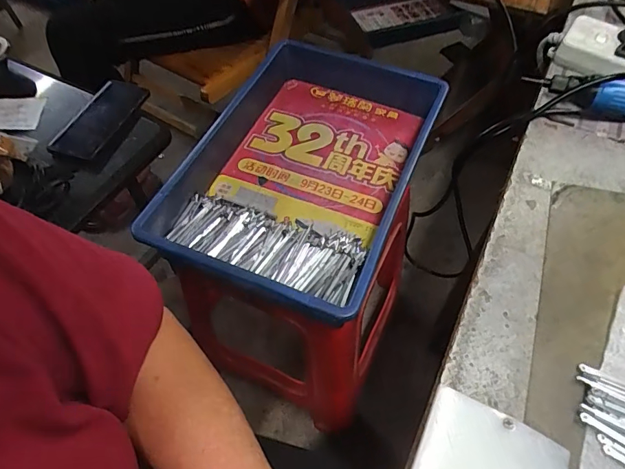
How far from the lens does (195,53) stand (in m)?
0.955

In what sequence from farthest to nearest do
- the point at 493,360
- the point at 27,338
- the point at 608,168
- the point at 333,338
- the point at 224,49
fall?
the point at 224,49 > the point at 333,338 > the point at 608,168 > the point at 493,360 > the point at 27,338

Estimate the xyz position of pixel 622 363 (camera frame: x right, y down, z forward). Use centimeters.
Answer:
(23.5, 9.8, 33.1)

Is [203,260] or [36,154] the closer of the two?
[203,260]

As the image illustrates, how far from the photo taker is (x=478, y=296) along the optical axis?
0.365 meters

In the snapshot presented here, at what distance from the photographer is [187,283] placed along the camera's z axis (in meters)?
0.759

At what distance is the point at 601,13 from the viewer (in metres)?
0.557

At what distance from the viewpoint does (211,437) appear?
0.266m

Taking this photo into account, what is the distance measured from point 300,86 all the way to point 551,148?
0.416 metres

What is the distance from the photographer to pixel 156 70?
999 mm

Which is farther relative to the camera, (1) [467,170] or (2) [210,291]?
(1) [467,170]

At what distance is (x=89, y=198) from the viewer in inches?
22.68

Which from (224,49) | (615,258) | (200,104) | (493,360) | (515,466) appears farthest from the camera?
(200,104)

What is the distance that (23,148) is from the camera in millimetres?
571

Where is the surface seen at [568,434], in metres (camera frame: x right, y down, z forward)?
(0.181, 0.141, 0.308)

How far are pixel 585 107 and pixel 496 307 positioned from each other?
258mm

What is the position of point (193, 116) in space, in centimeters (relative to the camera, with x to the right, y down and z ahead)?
(-32.5, -32.2, 119.4)

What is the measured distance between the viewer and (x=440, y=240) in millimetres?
1138

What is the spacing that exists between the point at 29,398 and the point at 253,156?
0.500m

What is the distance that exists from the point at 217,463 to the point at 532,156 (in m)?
0.397

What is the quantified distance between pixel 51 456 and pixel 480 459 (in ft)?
0.838

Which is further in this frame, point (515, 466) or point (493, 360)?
point (493, 360)

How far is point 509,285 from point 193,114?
1025 mm
